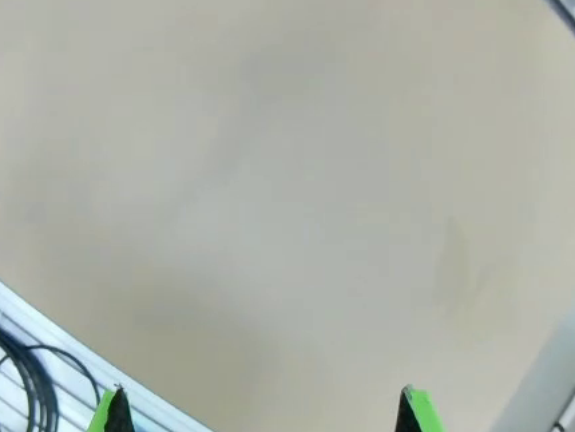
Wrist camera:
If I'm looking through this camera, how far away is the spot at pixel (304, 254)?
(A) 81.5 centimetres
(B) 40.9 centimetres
(B) 40.9 centimetres
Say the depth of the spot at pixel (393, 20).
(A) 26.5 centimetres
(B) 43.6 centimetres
(B) 43.6 centimetres
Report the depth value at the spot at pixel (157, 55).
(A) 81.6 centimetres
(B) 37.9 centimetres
(B) 37.9 centimetres
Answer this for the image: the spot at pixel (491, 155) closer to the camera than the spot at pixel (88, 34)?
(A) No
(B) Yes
(A) No
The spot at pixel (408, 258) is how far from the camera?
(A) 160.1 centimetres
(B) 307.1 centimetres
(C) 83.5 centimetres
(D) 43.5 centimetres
(D) 43.5 centimetres
